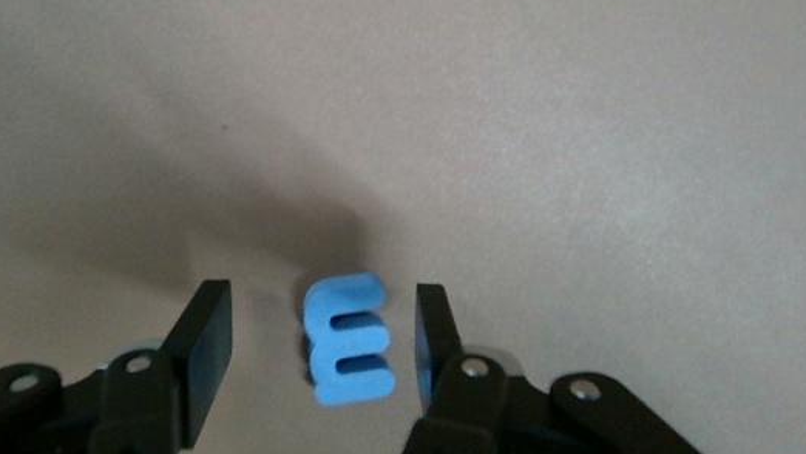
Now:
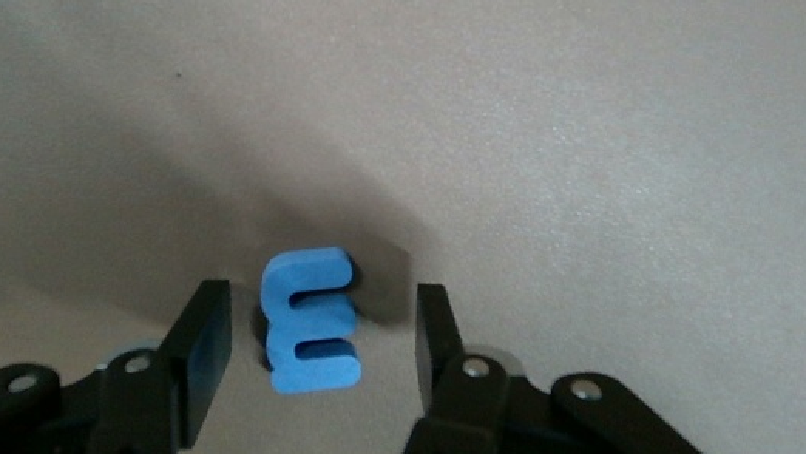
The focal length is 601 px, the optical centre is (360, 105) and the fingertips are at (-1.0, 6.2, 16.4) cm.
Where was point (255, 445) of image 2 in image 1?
[302, 453]
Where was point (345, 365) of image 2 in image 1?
[380, 378]
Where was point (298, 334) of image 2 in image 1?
[338, 351]
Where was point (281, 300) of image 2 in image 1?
[323, 321]
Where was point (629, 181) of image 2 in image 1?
[626, 203]
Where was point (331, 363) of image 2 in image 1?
[367, 377]
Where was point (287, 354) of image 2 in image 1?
[329, 369]
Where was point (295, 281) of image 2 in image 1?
[336, 305]
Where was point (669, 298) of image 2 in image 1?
[667, 306]
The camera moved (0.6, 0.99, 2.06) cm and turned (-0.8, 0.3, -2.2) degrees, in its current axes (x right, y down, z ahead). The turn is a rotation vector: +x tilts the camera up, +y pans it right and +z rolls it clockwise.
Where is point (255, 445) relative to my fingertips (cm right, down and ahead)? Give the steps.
Same point in image 1: (302, 453)
Lens distortion: small
Without the rotation = (302, 453) rotated by (0.8, -0.3, 2.2) degrees = (286, 440)
Disparity in x = 286 − 255 = 31 px
Pixels from centre = 286 − 360 = -74 px
Depth = (focal length × move right − pixels from centre × move ahead) ÷ disparity = (601 × 0.6 − (-74) × 2.06) ÷ 31 = (360.6 − (-152.44)) ÷ 31 = 513.04 ÷ 31 = 16.5 cm
Right of the camera = (x − centre x) × depth ÷ focal length = (255 − 360) × 16.5 ÷ 601 = -2.9 cm
Down from the camera = (y − centre y) × depth ÷ focal length = (445 − 105) × 16.5 ÷ 601 = 9.3 cm
From the fingertips = (right, down, depth) − fingertips = (-2.9, 9.3, 16.5) − (-1.0, 6.2, 16.4) = (-1.9, 3.1, 0.1) cm
Is that point where the fingertips would close? no
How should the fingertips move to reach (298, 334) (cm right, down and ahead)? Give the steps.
Same point in image 1: (338, 351)
Lens distortion: small
Without the rotation = (338, 351) rotated by (0.8, -0.3, 2.2) degrees = (326, 340)
Disparity in x = 326 − 298 = 28 px
Pixels from centre = 326 − 360 = -34 px
Depth = (focal length × move right − pixels from centre × move ahead) ÷ disparity = (601 × 0.6 − (-34) × 2.06) ÷ 28 = (360.6 − (-70.04)) ÷ 28 = 430.64 ÷ 28 = 15.4 cm
Right of the camera = (x − centre x) × depth ÷ focal length = (298 − 360) × 15.4 ÷ 601 = -1.6 cm
Down from the camera = (y − centre y) × depth ÷ focal length = (334 − 105) × 15.4 ÷ 601 = 5.9 cm
From the fingertips = (right, down, depth) − fingertips = (-1.6, 5.9, 15.4) − (-1.0, 6.2, 16.4) = (-0.6, -0.3, -1.0) cm
Is that point where the fingertips would close? yes
